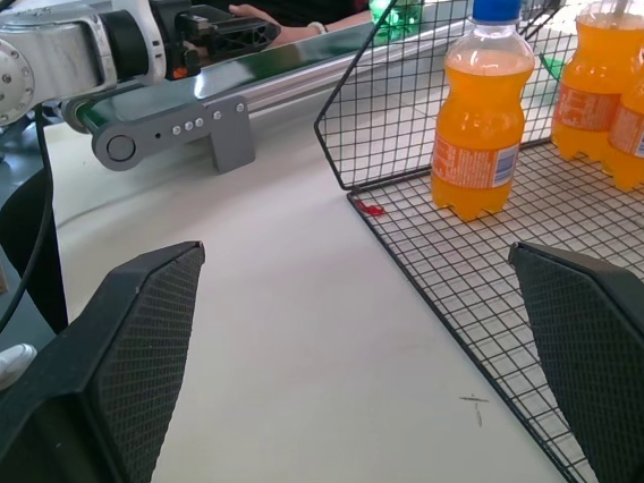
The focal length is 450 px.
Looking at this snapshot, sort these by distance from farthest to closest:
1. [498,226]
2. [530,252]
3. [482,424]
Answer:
[498,226] → [482,424] → [530,252]

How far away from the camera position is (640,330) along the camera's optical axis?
0.214ft

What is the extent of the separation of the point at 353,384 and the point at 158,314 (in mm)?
192

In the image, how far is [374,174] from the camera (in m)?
0.412

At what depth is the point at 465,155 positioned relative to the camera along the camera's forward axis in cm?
31.6

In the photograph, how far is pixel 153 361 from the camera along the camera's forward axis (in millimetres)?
74

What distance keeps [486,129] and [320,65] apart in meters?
0.219

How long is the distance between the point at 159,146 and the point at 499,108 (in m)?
0.270

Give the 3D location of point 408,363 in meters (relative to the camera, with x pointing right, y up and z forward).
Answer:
(0.050, -0.070, 0.259)

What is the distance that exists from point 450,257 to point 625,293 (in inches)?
10.03

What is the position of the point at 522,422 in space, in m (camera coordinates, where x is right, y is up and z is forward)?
(0.101, -0.091, 0.227)

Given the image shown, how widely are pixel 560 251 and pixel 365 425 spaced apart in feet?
0.560

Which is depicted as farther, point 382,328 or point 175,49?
point 175,49

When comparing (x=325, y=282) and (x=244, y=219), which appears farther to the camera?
(x=244, y=219)

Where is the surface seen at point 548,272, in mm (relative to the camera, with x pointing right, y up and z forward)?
(44, -6, 87)

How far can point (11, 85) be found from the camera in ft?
0.940

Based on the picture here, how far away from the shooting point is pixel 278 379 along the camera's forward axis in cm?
25.5

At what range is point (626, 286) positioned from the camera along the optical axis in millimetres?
73

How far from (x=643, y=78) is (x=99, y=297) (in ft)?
1.277

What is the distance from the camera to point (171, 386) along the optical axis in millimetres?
81

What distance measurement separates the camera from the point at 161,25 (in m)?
0.338

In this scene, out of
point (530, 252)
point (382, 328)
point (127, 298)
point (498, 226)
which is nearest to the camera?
point (127, 298)
